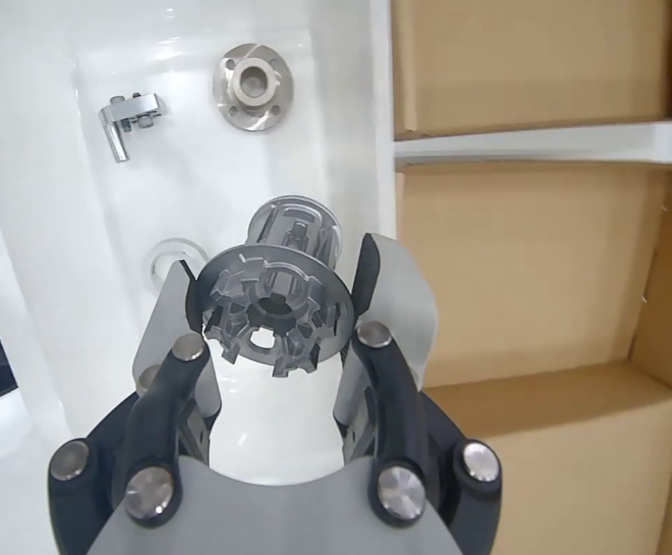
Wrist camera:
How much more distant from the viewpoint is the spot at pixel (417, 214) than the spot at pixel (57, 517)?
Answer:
226 millimetres.
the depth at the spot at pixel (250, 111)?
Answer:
227 millimetres.
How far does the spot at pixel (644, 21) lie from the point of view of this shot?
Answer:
280 millimetres.
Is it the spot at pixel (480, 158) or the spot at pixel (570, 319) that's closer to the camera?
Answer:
The spot at pixel (480, 158).
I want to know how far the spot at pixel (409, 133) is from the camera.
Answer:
190 millimetres.
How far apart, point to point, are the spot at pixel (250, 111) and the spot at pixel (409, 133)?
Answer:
116 millimetres.
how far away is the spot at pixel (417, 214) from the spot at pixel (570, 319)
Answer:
200 millimetres.
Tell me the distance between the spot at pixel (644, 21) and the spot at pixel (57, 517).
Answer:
477 millimetres.
